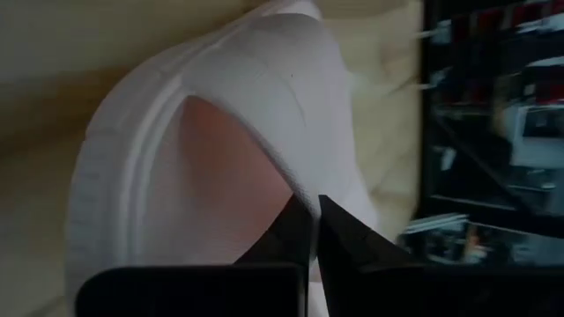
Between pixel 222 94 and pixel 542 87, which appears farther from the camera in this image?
pixel 542 87

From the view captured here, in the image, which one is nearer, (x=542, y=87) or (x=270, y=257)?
(x=270, y=257)

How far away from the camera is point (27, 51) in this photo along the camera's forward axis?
0.389 ft

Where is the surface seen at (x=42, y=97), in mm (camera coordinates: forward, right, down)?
(124, -106, -28)

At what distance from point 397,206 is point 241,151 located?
51.8 cm

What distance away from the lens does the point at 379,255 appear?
0.061m

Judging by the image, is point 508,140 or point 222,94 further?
point 508,140

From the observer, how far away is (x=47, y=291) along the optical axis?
0.132m

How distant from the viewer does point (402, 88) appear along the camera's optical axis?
0.534 meters

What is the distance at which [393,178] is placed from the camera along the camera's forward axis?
548 mm

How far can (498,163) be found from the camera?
0.616 m

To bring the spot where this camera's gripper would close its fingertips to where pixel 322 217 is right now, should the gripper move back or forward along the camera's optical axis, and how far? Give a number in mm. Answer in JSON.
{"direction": "back", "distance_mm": 25}

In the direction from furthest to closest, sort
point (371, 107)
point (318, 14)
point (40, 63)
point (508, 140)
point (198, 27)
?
point (508, 140) > point (371, 107) > point (318, 14) > point (198, 27) > point (40, 63)

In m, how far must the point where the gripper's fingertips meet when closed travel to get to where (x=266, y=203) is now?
0.041

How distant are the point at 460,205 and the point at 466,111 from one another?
9.14 inches

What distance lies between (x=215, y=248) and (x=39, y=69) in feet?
0.365

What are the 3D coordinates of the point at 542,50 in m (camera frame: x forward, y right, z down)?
(0.513, 0.469, -0.201)

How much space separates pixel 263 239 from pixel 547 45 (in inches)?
26.99

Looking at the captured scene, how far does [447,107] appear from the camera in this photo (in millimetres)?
634

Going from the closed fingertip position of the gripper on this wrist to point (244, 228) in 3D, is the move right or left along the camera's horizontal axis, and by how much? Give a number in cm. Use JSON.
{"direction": "left", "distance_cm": 3.0}

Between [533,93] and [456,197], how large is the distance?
272 millimetres

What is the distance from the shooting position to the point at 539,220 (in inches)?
23.88

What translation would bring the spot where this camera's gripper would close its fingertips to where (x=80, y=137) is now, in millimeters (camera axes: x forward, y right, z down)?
(27, -108, -30)

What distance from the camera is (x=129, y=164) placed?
0.257 ft

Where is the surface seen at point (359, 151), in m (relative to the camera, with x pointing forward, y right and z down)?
(0.405, 0.108, -0.013)

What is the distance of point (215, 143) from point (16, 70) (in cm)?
8.5

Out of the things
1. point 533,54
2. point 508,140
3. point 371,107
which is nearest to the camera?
point 371,107
